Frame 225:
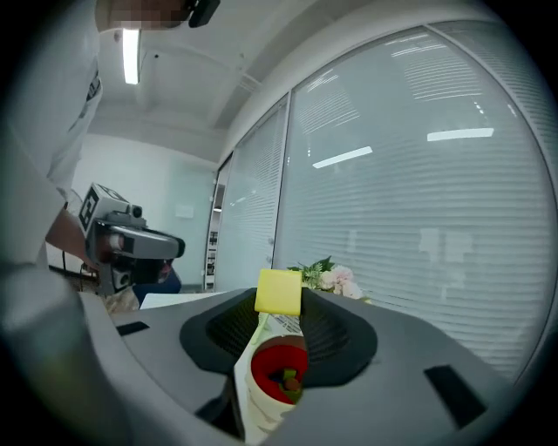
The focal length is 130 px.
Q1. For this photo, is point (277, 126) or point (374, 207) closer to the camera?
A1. point (374, 207)

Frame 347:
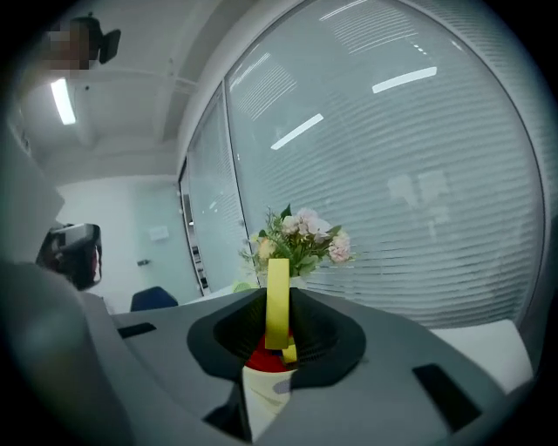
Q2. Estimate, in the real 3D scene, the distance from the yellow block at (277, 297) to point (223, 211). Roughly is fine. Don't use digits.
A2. eight hundred four millimetres

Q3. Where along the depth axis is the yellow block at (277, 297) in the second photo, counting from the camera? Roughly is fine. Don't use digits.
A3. ninety-six millimetres

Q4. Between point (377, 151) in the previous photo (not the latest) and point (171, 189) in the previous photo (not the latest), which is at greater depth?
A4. point (171, 189) in the previous photo (not the latest)

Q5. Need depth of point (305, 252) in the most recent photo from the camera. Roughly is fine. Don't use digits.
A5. two hundred fifty-six millimetres

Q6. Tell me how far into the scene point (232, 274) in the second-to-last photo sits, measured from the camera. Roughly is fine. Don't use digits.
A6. one thousand fifty-two millimetres

